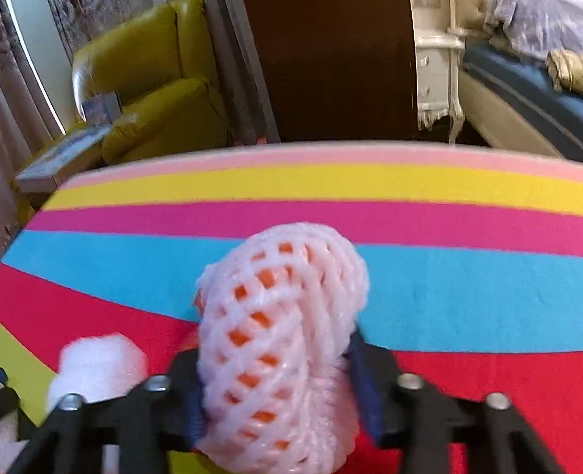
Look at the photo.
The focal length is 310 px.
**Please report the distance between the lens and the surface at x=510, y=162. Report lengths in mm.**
191

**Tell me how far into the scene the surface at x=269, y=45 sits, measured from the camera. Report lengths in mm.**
429

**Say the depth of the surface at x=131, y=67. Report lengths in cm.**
108.2

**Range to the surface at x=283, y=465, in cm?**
6.6

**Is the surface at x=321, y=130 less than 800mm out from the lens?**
Yes

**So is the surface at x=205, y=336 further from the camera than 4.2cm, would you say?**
Yes

